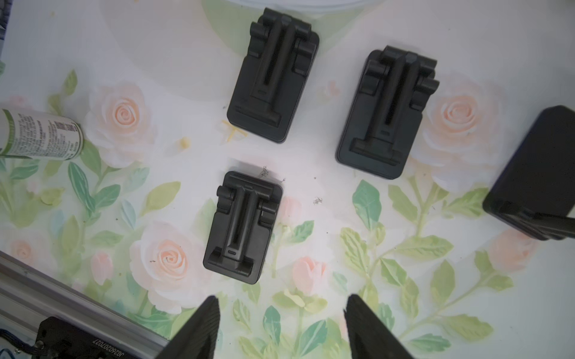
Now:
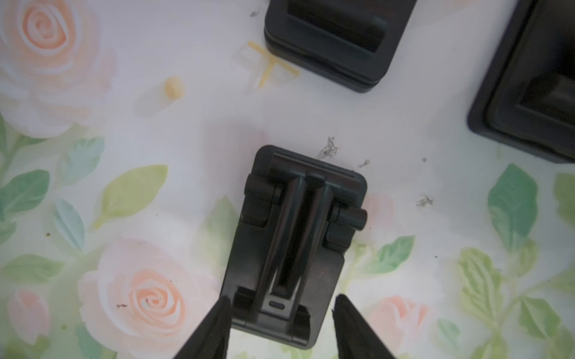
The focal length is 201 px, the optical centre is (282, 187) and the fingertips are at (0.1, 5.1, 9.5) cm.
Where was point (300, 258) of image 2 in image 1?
[243, 228]
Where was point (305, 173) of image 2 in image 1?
[242, 185]
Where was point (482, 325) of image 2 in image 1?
[360, 276]
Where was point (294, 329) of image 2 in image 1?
[241, 267]
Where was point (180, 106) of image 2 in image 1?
[188, 151]
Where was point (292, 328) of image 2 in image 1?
[240, 266]
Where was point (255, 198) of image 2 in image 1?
[223, 198]
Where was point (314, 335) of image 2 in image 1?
[254, 273]
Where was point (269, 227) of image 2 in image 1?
[228, 212]
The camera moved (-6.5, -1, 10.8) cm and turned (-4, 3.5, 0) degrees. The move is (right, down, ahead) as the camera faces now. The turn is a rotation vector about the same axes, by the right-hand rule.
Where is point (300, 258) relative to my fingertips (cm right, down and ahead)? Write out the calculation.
Same point in image 1: (243, 228)
Lens distortion: small
Without the rotation = (243, 228) rotated by (4, -3.5, 0) degrees = (231, 214)
Shift in x = 231 − 300 = -69 px
Pixels from centre = 231 − 282 = -51 px
Depth = (focal length × move right − pixels from centre × move ahead) / shift = (201 × (-6.5) − (-51) × 10.8) / (-69) = (-1306.5 − (-550.8)) / (-69) = -755.7 / (-69) = 11.0 cm
Right of the camera ≈ 1.0 cm
Down from the camera ≈ 3.6 cm
From the fingertips = (right, down, depth) − fingertips = (1.0, 3.6, 11.0) − (0.1, 5.1, 9.5) = (0.9, -1.5, 1.5) cm
Between the fingers? no
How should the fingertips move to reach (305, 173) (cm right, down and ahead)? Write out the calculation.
Same point in image 1: (242, 185)
Lens distortion: small
Without the rotation = (242, 185) rotated by (4, -3.5, 0) degrees = (229, 171)
Shift in x = 229 − 305 = -76 px
Pixels from centre = 229 − 282 = -53 px
Depth = (focal length × move right − pixels from centre × move ahead) / shift = (201 × (-6.5) − (-53) × 10.8) / (-76) = (-1306.5 − (-572.4)) / (-76) = -734.1 / (-76) = 9.7 cm
Right of the camera = (x − centre x) × depth / focal length = (305 − 282) × 9.7 / 201 = 1.1 cm
Down from the camera = (y − centre y) × depth / focal length = (173 − 187) × 9.7 / 201 = -0.7 cm
From the fingertips = (right, down, depth) − fingertips = (1.1, -0.7, 9.7) − (0.1, 5.1, 9.5) = (1.0, -5.8, 0.2) cm
Between the fingers? no
